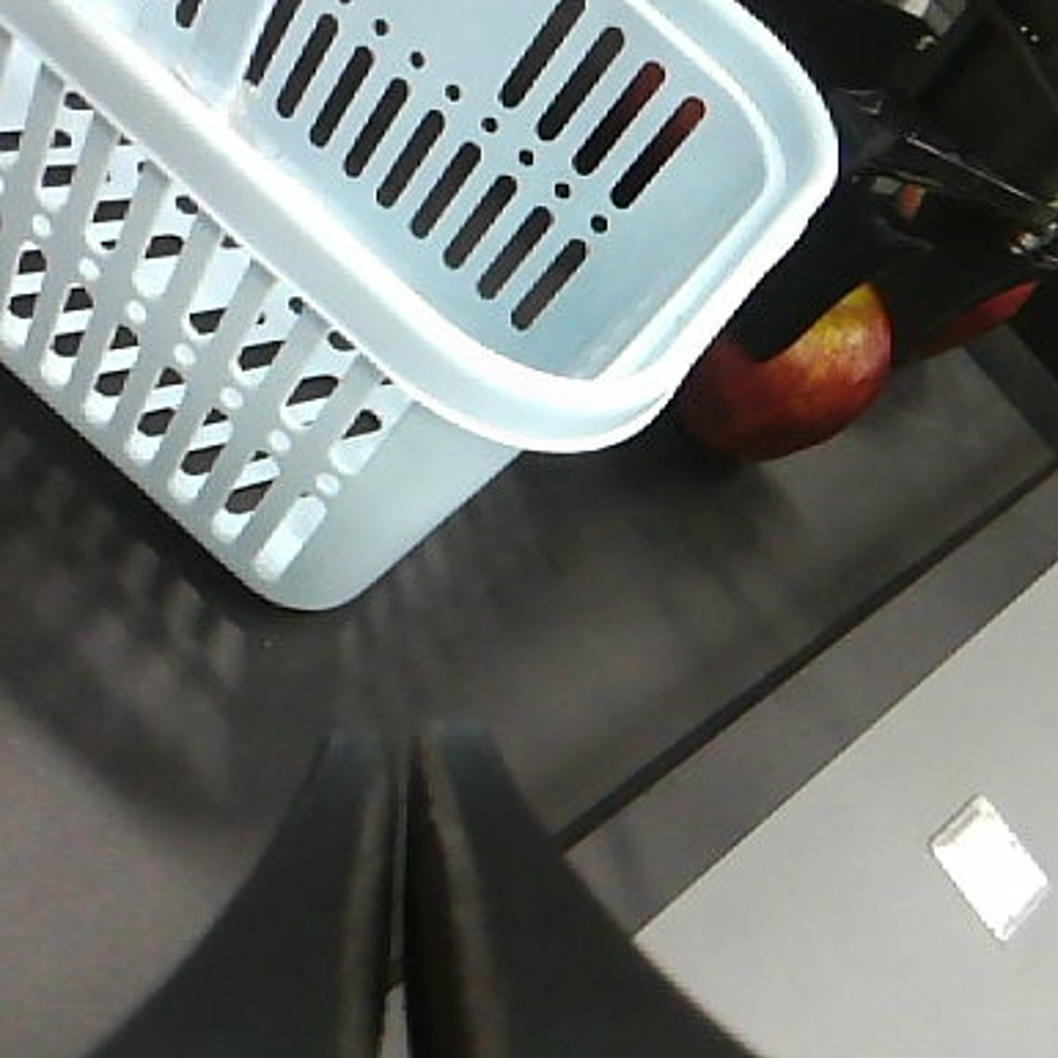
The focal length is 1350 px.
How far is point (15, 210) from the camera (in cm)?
33.8
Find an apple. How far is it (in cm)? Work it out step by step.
Position in the image: (746, 408)
Opposite edges: (679, 421), (892, 346)
Apparent size = sqrt((892 - 679)^2 + (421 - 346)^2) = 226 px
Real size ≈ 7.7 cm
Distance = focal length * real size / apparent size = 1350 * 7.7 / 226 = 46.0 cm
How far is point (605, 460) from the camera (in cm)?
49.0
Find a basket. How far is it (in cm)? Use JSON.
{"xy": [347, 193], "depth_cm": 48.0}
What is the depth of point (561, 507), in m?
0.468
